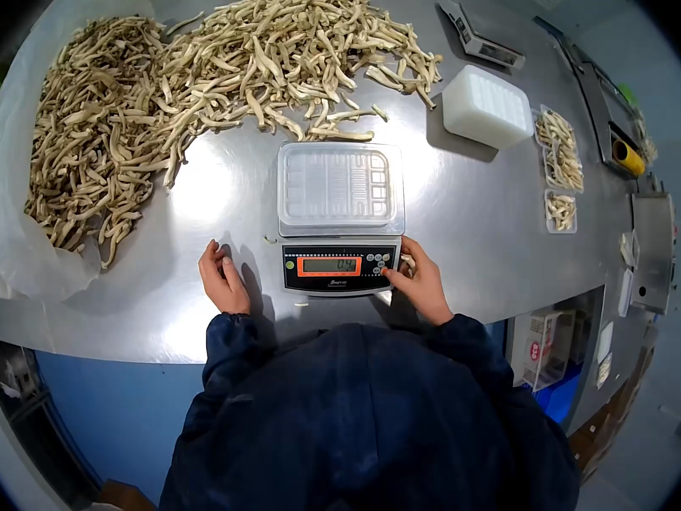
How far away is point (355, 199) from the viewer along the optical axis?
0.365m

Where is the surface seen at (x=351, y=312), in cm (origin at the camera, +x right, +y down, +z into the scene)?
(2.1, 10.5, 47.4)

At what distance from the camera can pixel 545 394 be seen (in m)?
1.132

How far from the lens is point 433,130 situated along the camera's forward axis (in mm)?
484

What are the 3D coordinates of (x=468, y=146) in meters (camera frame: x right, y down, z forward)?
(0.278, -0.244, 0.491)

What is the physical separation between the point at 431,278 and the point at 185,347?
1.616ft

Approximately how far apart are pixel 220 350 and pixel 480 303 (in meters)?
0.510

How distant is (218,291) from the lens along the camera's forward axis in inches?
15.25

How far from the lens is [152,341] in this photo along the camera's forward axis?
423mm

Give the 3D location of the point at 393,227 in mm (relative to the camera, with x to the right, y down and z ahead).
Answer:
(78, -41, 380)

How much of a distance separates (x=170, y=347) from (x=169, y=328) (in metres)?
0.041

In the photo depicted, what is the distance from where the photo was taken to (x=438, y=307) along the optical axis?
0.370m

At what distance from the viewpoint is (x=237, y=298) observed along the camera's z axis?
39.8 centimetres

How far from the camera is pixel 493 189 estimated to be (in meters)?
0.507

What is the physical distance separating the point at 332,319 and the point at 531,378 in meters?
1.536

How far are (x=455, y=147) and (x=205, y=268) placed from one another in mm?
539

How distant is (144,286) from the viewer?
419 millimetres
